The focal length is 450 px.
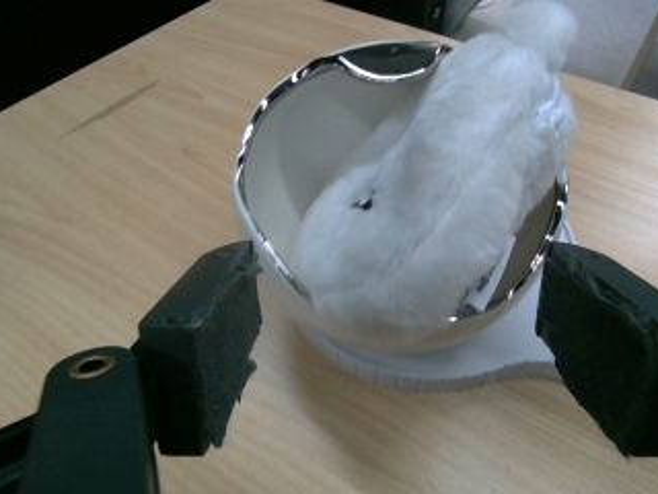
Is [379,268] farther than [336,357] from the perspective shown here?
No

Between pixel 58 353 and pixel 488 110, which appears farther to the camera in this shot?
pixel 58 353

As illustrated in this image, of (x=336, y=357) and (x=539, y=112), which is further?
(x=336, y=357)

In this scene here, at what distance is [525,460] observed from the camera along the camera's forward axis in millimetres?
188

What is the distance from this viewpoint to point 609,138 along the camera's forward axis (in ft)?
1.019

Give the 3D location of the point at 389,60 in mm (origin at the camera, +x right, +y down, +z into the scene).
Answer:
(24, -74, 176)

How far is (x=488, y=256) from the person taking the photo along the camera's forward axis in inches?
4.52

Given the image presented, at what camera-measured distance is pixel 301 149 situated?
22.7cm

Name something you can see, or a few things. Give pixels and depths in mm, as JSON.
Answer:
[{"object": "white saucer", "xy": [443, 369], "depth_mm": 202}, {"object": "white plush toy", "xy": [443, 196], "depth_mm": 116}, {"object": "chrome-rimmed white bowl", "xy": [280, 155], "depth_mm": 223}]

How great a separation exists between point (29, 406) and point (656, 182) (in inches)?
15.17

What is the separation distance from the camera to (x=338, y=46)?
0.416 meters

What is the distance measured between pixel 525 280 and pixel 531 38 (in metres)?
0.082

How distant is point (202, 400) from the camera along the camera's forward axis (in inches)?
2.79

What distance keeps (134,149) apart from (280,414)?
231 millimetres

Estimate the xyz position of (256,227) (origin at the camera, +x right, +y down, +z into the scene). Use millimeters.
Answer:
(-25, -7, 161)

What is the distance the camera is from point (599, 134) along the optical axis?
0.314m

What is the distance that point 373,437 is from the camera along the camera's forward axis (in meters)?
0.200

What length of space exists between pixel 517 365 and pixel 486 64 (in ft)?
0.454
